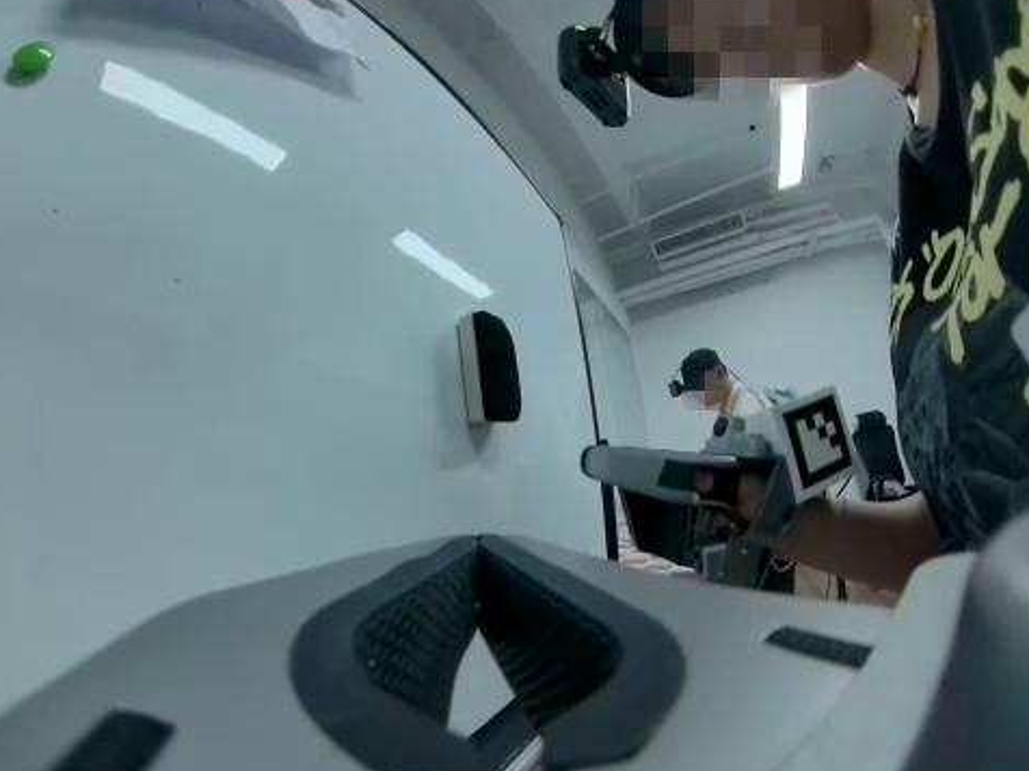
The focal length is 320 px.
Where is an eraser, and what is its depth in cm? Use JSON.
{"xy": [489, 368], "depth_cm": 29.7}
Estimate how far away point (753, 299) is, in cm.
325.5
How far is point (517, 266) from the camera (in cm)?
49.9
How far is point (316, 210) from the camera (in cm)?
21.9
